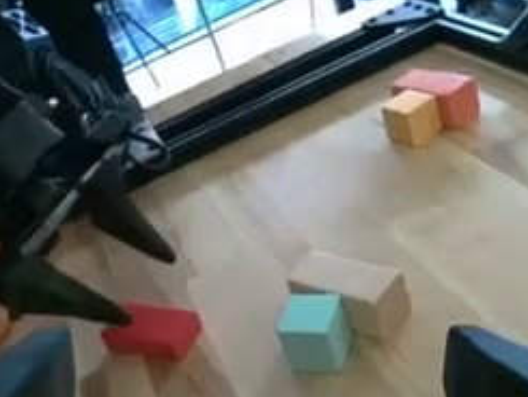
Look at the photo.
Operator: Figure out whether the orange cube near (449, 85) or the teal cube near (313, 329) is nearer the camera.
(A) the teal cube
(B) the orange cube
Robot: A
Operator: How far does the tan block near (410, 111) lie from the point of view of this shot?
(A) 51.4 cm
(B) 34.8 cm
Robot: A
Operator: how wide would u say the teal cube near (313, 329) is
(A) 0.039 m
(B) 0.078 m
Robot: A
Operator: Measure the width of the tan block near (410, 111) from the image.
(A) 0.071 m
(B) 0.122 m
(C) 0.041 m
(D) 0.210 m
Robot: C
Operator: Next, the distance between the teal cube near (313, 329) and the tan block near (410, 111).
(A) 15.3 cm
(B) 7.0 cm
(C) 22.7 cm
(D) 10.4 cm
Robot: C
